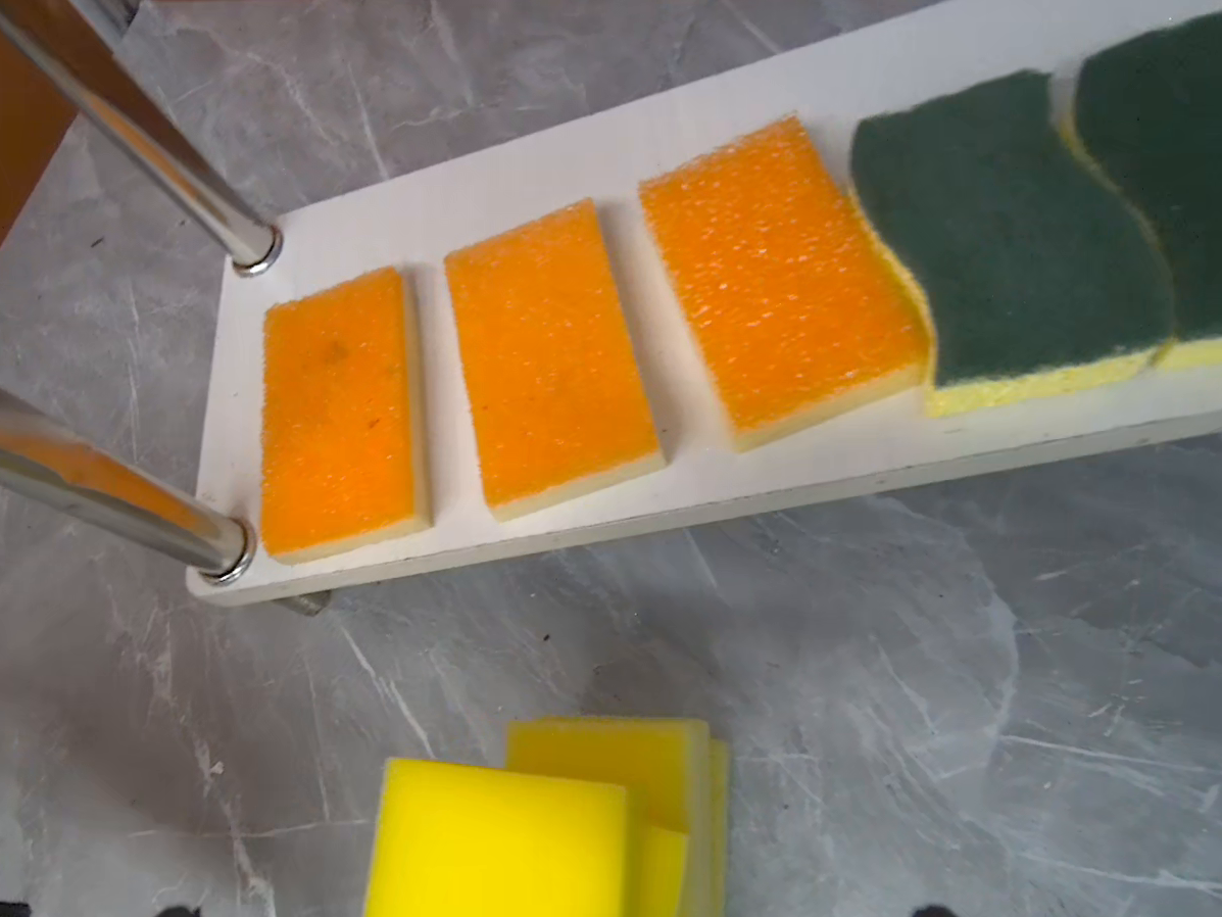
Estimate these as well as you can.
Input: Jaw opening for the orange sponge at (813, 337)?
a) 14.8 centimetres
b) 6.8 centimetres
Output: b
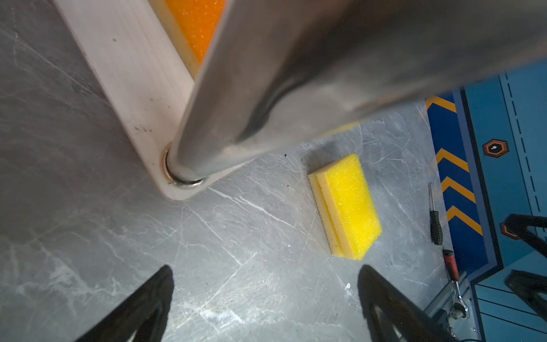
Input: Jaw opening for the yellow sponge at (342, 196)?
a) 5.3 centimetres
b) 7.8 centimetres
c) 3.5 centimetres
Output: b
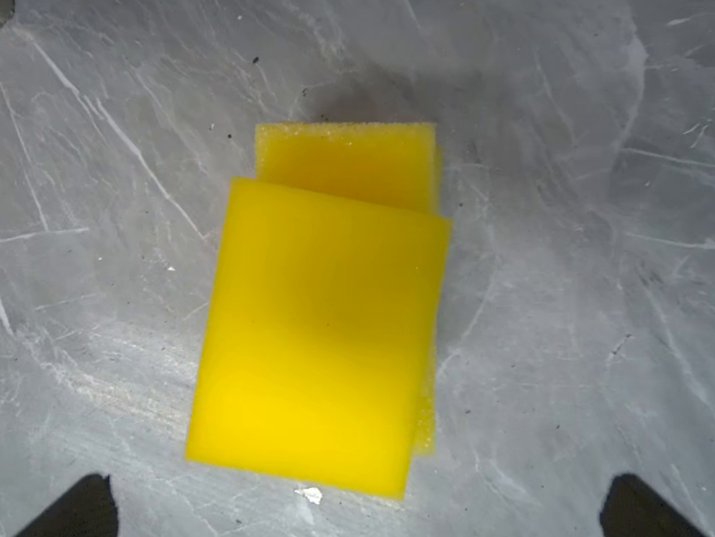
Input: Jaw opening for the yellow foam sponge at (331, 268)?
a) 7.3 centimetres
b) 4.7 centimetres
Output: a
